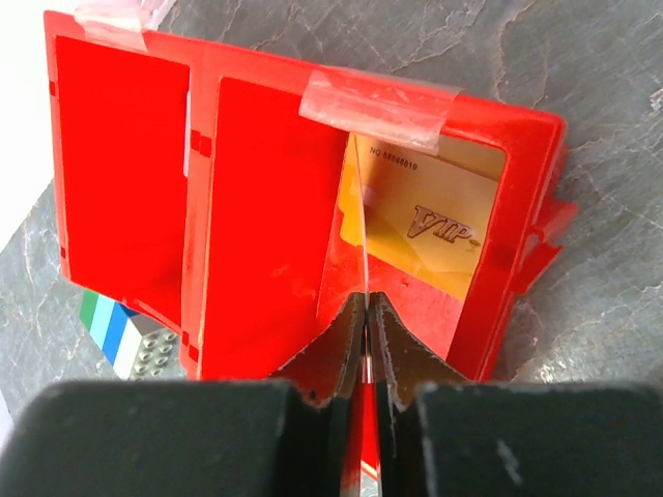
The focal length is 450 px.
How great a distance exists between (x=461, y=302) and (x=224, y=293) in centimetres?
10.5

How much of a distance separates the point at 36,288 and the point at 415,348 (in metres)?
0.563

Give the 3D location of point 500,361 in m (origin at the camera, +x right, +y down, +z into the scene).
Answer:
(0.077, 0.051, 0.196)

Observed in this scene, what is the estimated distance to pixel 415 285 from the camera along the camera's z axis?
21.4 cm

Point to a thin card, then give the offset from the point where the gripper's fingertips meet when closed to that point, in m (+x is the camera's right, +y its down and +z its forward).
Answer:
(353, 228), offset (-0.001, -0.028, 0.072)

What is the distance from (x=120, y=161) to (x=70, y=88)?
4.5 centimetres

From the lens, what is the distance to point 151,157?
0.913 ft

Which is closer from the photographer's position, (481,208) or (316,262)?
(481,208)

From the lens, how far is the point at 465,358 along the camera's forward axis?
0.122 m

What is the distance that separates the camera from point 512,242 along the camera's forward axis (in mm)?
106

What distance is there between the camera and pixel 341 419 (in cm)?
4.7

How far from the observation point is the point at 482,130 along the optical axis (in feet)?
0.345

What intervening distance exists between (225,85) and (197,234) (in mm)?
58

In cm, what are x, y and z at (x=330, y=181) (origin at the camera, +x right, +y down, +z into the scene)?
(0.0, -3.3, 22.3)

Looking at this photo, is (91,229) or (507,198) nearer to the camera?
(507,198)

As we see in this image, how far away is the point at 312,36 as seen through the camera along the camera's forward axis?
0.228 m

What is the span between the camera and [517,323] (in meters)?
0.188

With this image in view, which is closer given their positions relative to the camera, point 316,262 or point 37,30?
point 316,262
